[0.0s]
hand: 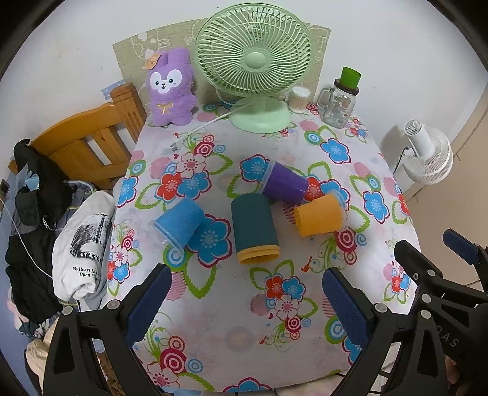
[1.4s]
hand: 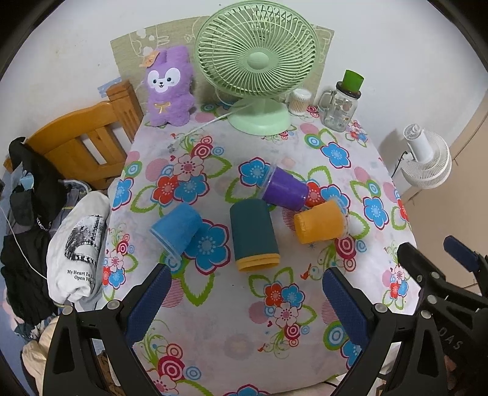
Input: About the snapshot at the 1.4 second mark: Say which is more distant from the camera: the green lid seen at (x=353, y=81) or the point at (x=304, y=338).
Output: I'd go with the green lid seen at (x=353, y=81).
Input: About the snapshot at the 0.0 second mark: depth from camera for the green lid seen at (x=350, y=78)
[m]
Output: Roughly 0.329 metres from the viewpoint.
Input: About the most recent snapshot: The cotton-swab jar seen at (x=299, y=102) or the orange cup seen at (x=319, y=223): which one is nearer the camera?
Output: That's the orange cup.
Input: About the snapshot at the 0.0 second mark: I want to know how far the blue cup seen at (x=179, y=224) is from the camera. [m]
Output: The depth is 0.278 metres.
